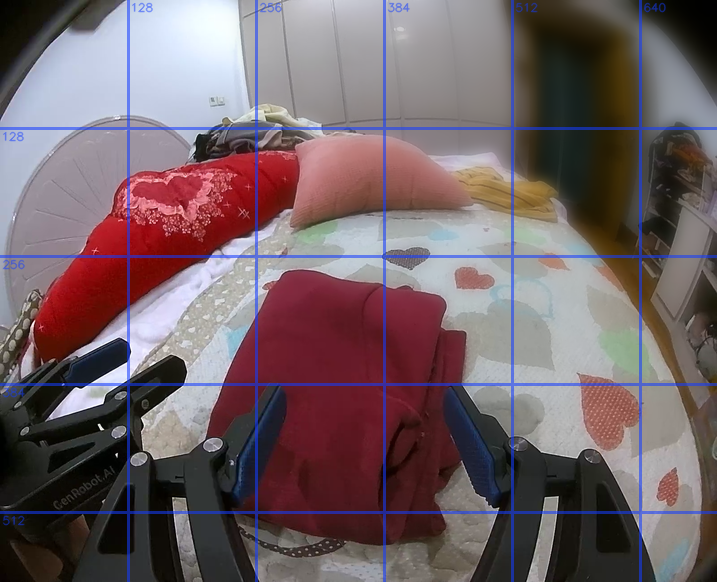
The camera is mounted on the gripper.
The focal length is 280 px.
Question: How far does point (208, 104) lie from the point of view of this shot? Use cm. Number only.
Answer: 132.6

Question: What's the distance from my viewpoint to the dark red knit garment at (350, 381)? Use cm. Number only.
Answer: 20.5

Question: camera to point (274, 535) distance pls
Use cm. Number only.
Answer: 15.1

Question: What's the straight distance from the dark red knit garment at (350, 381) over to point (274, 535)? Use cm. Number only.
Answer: 13.9

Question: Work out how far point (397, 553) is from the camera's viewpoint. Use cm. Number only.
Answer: 13.6

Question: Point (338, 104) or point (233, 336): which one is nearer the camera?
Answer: point (233, 336)

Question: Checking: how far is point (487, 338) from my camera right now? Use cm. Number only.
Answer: 29.0

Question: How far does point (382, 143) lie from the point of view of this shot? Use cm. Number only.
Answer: 58.7

